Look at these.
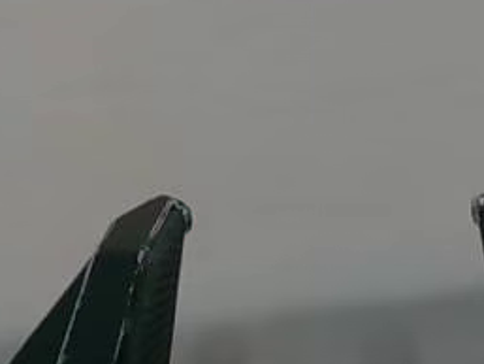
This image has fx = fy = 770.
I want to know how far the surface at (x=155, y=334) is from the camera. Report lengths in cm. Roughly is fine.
about 9 centimeters
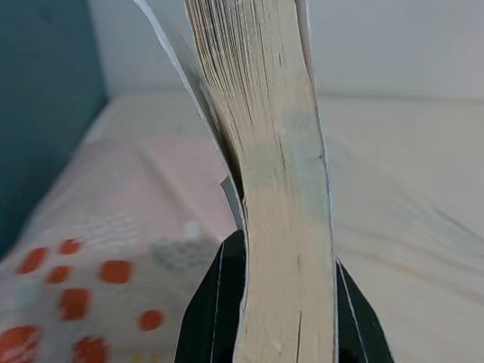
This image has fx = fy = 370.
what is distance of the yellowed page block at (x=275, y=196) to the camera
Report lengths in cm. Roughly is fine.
about 8 centimeters
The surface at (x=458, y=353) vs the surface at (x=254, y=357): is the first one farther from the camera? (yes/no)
yes
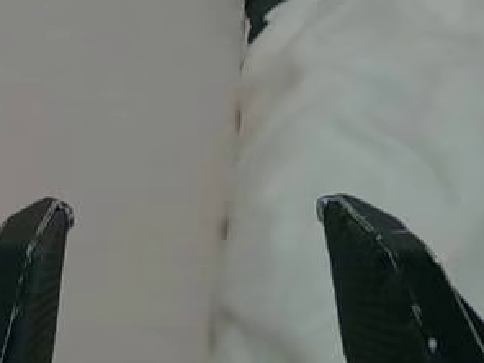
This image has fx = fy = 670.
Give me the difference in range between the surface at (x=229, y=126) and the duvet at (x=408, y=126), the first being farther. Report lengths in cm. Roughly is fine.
about 10 centimeters
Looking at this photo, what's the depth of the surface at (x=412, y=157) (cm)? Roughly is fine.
about 26 centimeters
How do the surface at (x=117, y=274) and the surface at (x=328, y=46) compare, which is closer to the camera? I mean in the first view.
the surface at (x=117, y=274)
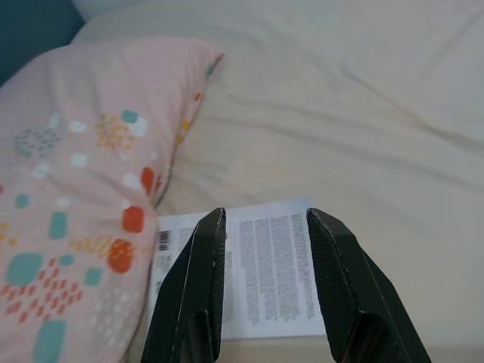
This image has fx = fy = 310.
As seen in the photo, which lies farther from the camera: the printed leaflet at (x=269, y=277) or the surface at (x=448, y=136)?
the surface at (x=448, y=136)
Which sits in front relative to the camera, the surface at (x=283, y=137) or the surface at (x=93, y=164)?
the surface at (x=93, y=164)
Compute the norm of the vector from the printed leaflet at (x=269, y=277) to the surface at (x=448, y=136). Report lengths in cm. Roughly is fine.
about 30 centimeters
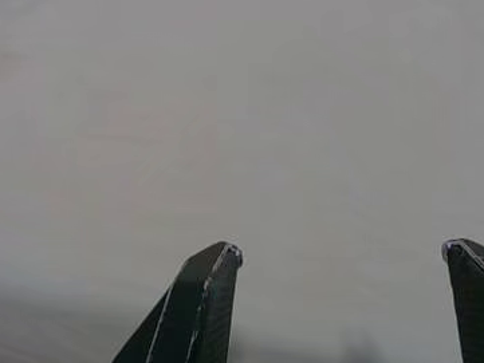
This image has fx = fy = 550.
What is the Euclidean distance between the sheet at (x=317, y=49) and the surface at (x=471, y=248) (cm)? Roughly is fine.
about 23 centimeters
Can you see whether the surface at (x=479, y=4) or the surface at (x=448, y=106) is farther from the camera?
the surface at (x=479, y=4)
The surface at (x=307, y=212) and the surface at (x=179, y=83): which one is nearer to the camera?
the surface at (x=307, y=212)
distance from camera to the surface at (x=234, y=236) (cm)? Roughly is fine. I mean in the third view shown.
about 26 centimeters
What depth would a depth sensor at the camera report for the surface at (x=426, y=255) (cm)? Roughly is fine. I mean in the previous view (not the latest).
about 32 centimeters
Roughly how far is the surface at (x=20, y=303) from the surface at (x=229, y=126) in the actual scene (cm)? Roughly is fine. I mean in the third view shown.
about 30 centimeters
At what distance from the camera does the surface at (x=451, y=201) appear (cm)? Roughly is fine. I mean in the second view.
about 65 centimeters
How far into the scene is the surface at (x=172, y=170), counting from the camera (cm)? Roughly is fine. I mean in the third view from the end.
about 36 centimeters
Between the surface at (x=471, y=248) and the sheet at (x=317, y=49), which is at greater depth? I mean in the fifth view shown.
the sheet at (x=317, y=49)
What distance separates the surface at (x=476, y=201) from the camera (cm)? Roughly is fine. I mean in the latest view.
about 24 centimeters
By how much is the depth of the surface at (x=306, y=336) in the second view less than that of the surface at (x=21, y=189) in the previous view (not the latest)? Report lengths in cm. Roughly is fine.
26 centimeters
